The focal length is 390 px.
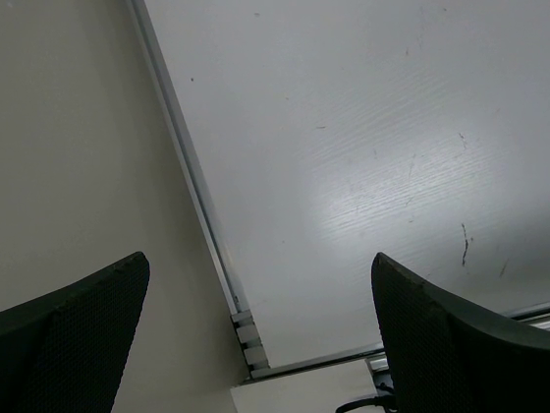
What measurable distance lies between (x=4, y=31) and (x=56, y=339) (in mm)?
475

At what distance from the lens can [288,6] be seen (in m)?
0.460

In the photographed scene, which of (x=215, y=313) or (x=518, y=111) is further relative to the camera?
(x=215, y=313)

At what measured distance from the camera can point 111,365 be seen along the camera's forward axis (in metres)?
0.114

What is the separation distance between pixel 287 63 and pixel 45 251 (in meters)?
0.331

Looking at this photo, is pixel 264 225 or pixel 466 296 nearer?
pixel 466 296

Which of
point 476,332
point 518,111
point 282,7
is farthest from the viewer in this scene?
point 282,7

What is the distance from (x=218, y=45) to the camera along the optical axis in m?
0.510

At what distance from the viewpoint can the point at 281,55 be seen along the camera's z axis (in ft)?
1.526

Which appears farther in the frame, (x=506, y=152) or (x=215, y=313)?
(x=215, y=313)

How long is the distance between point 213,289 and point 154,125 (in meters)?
0.257

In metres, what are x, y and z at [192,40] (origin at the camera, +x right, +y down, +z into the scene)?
(-0.112, -0.226, 0.529)

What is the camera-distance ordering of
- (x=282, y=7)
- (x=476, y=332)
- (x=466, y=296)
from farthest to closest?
(x=282, y=7)
(x=466, y=296)
(x=476, y=332)

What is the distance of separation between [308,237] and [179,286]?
17.9cm

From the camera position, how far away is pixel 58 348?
0.086m

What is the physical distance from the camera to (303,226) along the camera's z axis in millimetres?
455

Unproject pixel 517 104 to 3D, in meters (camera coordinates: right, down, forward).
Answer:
(0.221, -0.093, 0.351)

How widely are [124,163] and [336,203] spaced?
0.899 feet

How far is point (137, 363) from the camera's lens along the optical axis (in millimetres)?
396

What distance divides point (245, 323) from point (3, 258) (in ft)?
0.969

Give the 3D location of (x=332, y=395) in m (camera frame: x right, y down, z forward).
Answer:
(0.065, 0.215, 0.433)

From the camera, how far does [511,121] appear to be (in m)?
0.353

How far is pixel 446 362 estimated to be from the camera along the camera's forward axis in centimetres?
8.1
